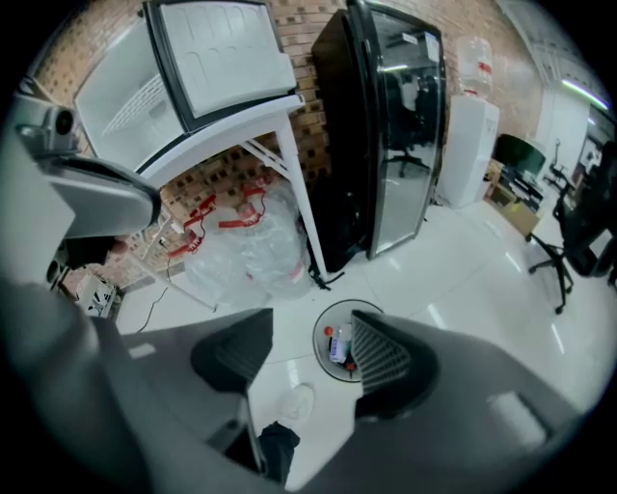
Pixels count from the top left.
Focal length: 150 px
[request] what's the real distance the black fridge at <386, 126> to the bottles at <336, 344>
(Unit: meters) A rough figure will do. Answer in JSON.
[reply] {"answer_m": 0.78}
[request] Is the black fridge at <386, 126> nearer to the camera than the bottles at <336, 344>, or the other way round? Answer in JSON.
[reply] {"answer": "black fridge"}
[request] distance from camera to the point at <392, 137>, in meters? A rough figure will do. Answer in JSON.
[reply] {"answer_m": 0.36}
[request] Is it the case that the point at <208, 220> is closer to the camera than the point at <297, 338>? Answer in JSON.
[reply] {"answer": true}
[request] At what distance from the camera does the point at <191, 268> appear, in meters? A rough figure will do. Answer in JSON.
[reply] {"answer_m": 0.44}
